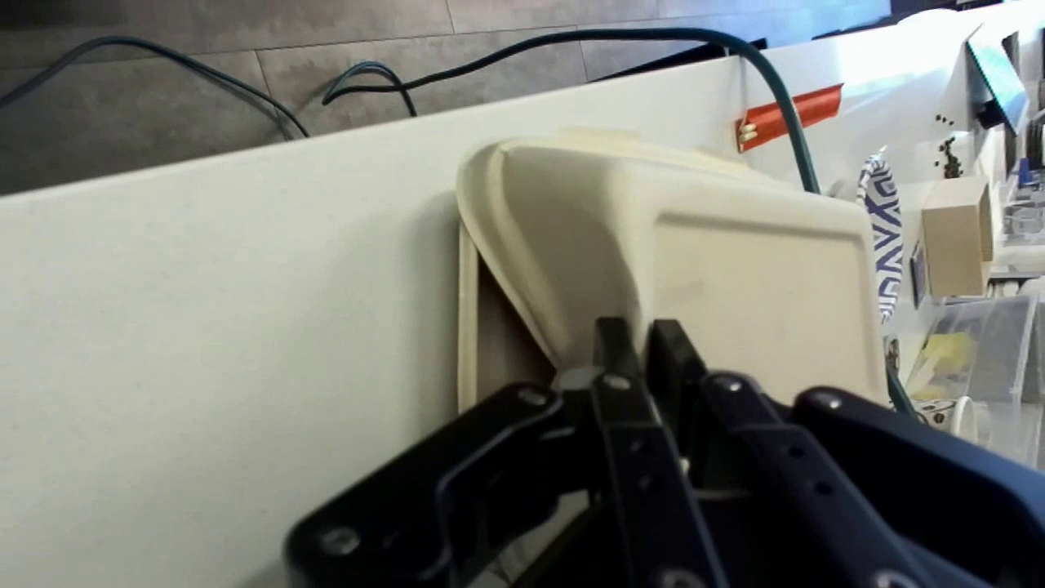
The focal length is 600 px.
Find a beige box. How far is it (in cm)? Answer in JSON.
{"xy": [956, 209], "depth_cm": 78.3}
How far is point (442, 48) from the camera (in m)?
1.226
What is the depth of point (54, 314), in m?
0.134
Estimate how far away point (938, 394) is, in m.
0.719
